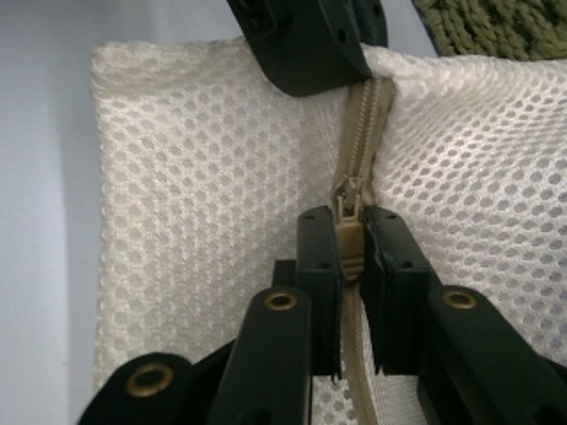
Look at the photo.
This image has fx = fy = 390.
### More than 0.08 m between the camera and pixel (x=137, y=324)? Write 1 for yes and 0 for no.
1

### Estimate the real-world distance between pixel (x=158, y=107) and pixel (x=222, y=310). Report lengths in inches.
The distance is about 2.2 in.

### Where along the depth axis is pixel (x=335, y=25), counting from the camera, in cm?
Depth: 7.5 cm.

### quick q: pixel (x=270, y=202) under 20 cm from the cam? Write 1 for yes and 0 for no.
1

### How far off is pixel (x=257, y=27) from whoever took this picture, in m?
Approximately 0.076 m.

